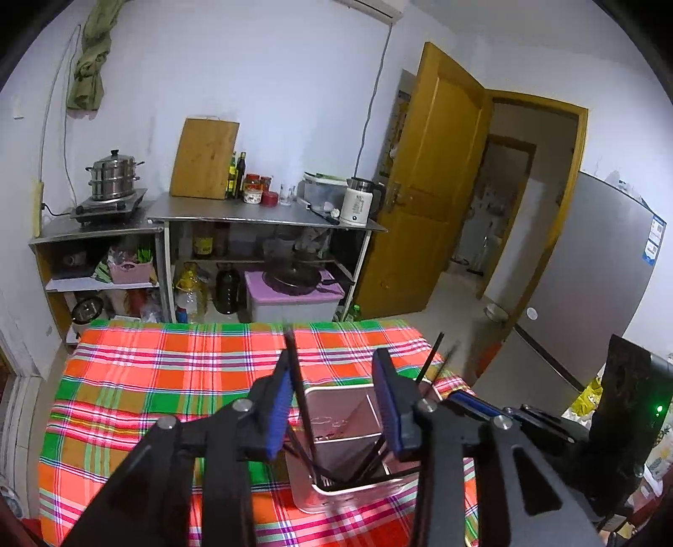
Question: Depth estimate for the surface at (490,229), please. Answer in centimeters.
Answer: Around 351.5 cm.

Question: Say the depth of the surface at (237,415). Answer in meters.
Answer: Looks like 0.071 m.

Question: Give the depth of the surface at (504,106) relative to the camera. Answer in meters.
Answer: Roughly 2.014 m from the viewpoint.

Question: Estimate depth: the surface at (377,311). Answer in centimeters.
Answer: The depth is 186.8 cm.

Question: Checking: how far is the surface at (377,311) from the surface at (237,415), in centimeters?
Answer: They're about 183.6 cm apart.

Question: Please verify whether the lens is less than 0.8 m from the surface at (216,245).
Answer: nope

